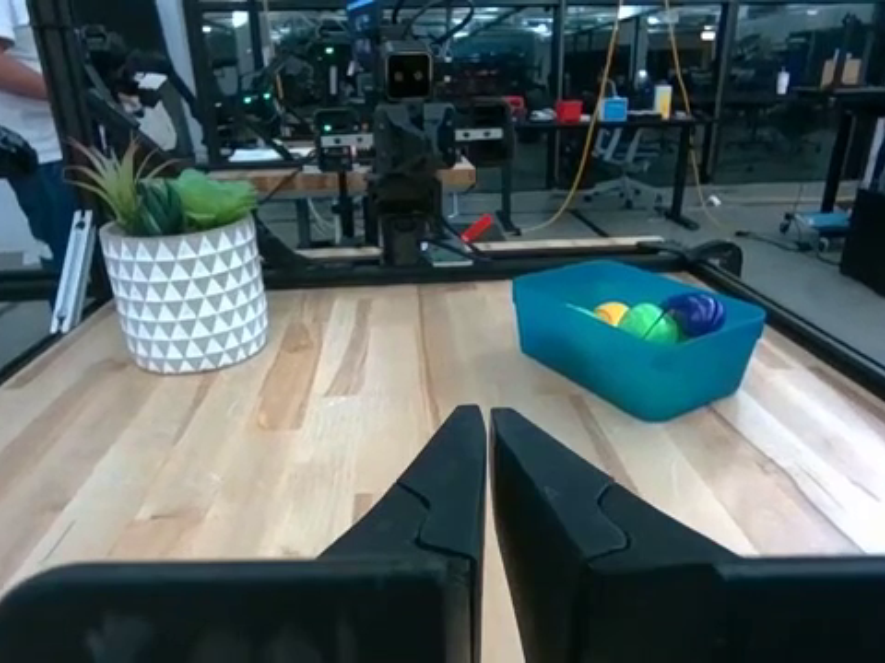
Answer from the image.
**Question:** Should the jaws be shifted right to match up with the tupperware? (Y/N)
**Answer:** Y

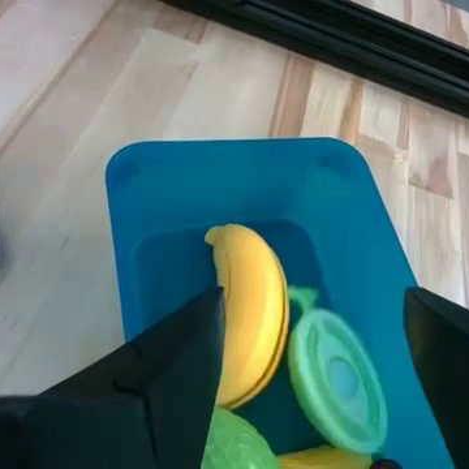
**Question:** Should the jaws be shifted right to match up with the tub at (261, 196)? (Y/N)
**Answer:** N

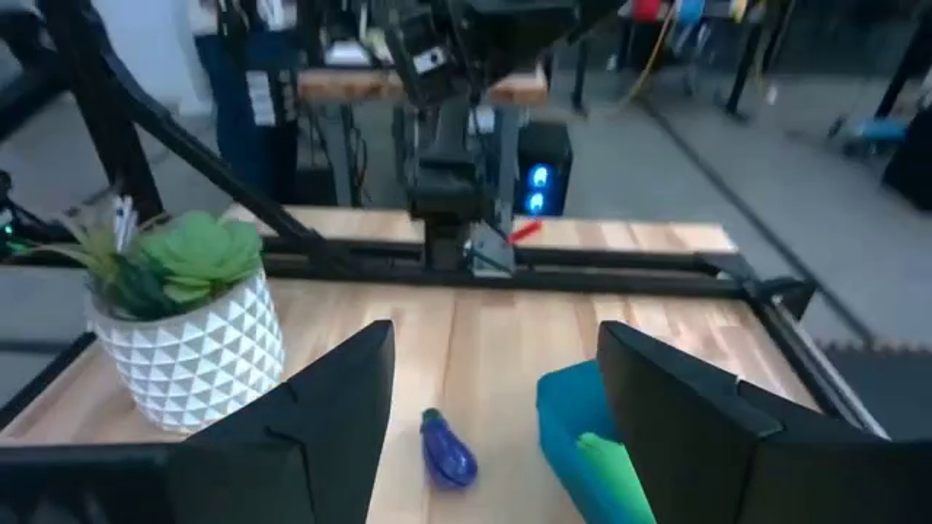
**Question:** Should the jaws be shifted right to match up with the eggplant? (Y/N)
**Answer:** N

